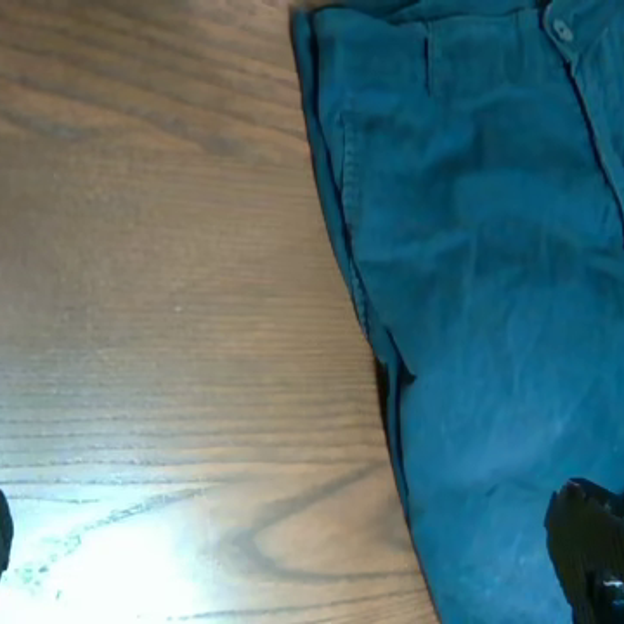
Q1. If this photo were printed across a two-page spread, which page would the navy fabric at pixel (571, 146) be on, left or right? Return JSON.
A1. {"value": "right"}

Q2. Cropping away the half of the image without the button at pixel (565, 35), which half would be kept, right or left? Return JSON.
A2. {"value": "right"}

